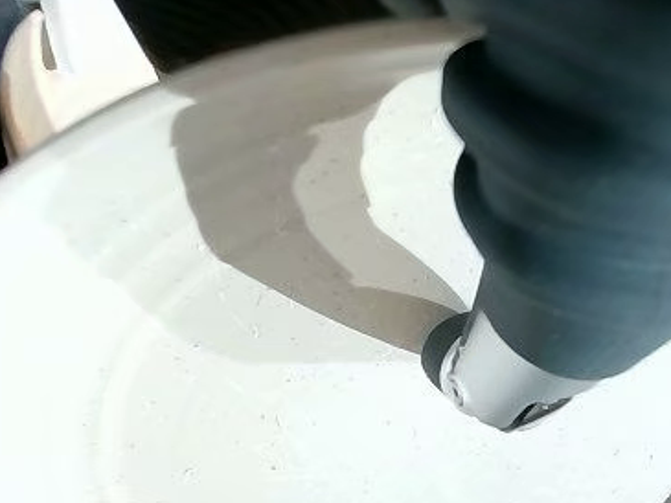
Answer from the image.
- depth reading for pixel (302, 333) (cm): 13.2
- distance camera to pixel (635, 305) (cm): 6.3
- depth at pixel (438, 424) (cm): 14.1
